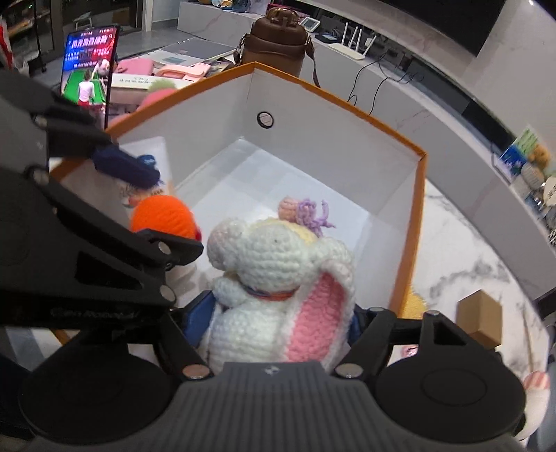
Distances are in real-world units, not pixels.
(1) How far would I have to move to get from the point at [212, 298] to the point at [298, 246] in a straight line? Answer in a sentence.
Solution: The estimated distance from the point at [298, 246] to the point at [212, 298] is 5.1cm.
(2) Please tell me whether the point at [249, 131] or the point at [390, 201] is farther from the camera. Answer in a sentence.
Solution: Measured from the camera, the farther of the point at [249, 131] and the point at [390, 201] is the point at [249, 131].
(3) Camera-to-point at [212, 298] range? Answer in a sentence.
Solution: The estimated depth of the point at [212, 298] from the camera is 11.6cm.
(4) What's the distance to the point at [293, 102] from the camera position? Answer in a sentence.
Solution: Measured from the camera, the point at [293, 102] is 26.0cm away.
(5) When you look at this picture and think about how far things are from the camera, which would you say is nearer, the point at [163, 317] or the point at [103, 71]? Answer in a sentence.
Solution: Of the point at [163, 317] and the point at [103, 71], the camera is closer to the point at [163, 317].
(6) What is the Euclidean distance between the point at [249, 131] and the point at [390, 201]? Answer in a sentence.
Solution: The actual distance between the point at [249, 131] and the point at [390, 201] is close to 19.6cm.
